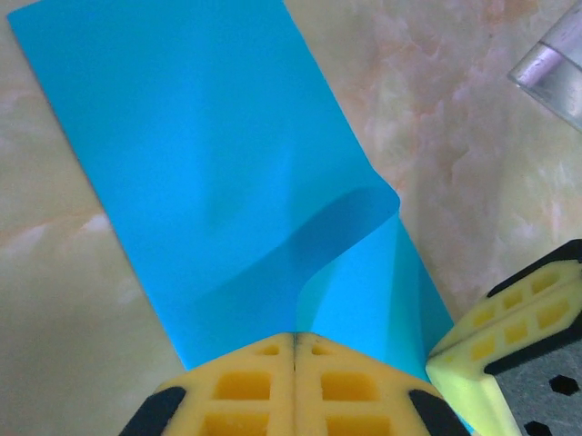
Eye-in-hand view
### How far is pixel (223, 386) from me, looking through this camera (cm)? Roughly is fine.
7 centimetres.

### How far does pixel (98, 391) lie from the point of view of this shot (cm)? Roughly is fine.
9 centimetres.

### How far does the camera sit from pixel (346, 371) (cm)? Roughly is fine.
7 centimetres.

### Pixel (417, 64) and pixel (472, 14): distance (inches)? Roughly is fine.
3 inches.

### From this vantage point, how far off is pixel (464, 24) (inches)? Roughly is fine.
8 inches.

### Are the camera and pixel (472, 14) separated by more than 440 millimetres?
No.

